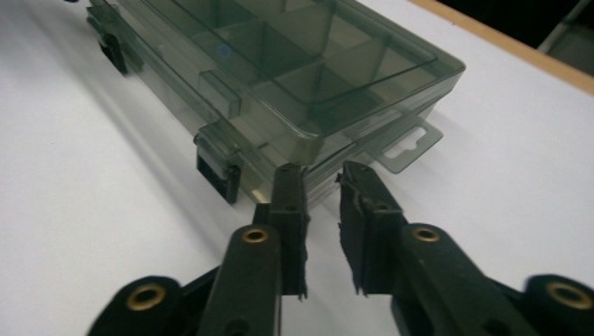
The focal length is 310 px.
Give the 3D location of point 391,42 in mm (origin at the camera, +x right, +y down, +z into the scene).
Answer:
(60, -79, 192)

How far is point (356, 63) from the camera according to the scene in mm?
173

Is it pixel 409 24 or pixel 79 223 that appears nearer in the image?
pixel 79 223

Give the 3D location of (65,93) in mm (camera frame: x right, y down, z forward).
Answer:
(-135, -44, 176)

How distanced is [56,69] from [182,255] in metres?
0.152

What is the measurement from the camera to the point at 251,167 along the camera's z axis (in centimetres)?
11.4

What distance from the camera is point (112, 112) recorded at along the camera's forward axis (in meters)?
0.173

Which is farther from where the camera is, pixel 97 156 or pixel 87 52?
pixel 87 52

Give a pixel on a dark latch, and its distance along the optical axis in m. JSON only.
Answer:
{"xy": [217, 174], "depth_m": 0.133}

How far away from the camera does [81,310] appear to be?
0.111m

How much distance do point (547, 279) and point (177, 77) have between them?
0.141m

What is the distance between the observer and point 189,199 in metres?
0.146

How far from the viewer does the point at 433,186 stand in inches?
6.91

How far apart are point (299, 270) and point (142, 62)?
5.92 inches

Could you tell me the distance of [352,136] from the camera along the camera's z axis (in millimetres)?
106

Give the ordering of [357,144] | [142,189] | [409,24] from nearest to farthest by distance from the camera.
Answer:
[357,144] → [142,189] → [409,24]

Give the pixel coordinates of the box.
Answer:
[294, 69]

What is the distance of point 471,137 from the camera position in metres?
0.209

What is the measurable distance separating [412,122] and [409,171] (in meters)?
0.040
